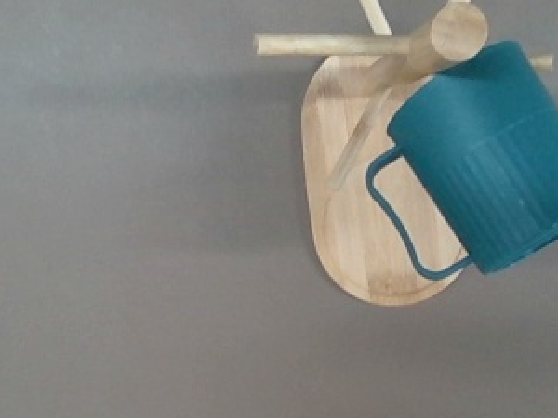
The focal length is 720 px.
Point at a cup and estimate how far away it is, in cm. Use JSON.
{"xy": [482, 134], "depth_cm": 34.8}
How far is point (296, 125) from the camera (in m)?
0.595
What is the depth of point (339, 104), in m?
0.580
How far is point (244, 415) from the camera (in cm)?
65.2
